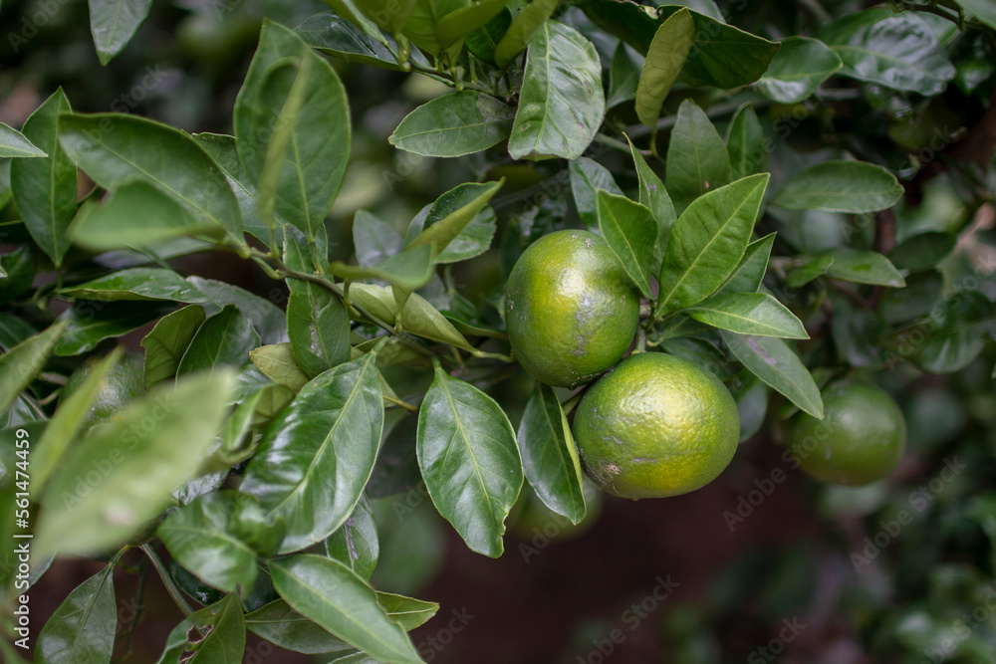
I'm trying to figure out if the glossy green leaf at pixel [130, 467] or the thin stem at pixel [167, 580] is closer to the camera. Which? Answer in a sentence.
Between the thin stem at pixel [167, 580] and the glossy green leaf at pixel [130, 467], the nearer to the camera turns out to be the glossy green leaf.
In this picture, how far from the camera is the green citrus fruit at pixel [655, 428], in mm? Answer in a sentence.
Measured from the camera, the green citrus fruit at pixel [655, 428] is 284 mm away.
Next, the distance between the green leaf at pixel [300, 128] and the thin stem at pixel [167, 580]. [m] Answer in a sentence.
The straight-line distance between the green leaf at pixel [300, 128] and the thin stem at pixel [167, 580] is 0.197 m.
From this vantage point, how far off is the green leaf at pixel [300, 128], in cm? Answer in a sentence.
The camera sees the green leaf at pixel [300, 128] at a depth of 25.3 cm.
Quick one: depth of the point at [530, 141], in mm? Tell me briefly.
The depth of the point at [530, 141] is 290 mm.
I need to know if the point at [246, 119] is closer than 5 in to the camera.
no
